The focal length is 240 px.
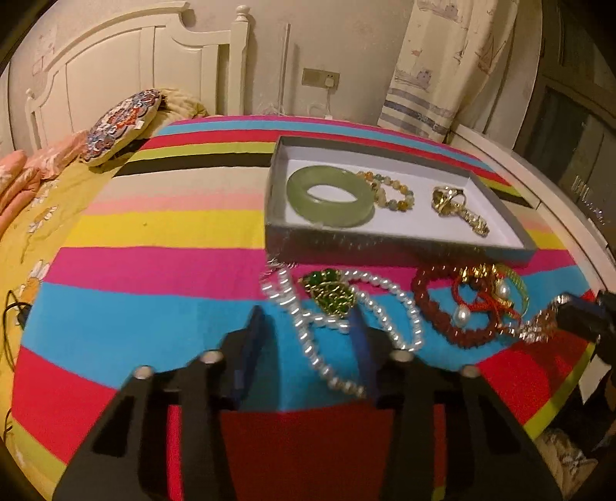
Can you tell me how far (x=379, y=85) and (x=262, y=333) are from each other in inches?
49.79

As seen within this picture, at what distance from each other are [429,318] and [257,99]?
1162 millimetres

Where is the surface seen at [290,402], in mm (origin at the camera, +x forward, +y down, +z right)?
(101, 74, -8)

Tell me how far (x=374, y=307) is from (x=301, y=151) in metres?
0.210

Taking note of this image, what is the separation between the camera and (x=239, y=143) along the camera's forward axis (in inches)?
12.39

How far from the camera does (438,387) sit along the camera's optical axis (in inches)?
2.42

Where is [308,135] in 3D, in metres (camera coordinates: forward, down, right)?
(0.364, -0.198, 0.002)

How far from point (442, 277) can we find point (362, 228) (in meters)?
0.080

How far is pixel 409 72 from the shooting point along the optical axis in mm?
647

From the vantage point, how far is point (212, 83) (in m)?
0.805

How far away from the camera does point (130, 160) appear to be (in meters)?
0.265

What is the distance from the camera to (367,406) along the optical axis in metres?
0.102

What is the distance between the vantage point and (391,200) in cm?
22.2

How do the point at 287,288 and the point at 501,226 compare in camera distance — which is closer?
the point at 287,288

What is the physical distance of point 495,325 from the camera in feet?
0.432

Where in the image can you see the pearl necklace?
[384, 318]

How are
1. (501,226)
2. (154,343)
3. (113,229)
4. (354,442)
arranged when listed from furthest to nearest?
(501,226) > (113,229) > (154,343) > (354,442)
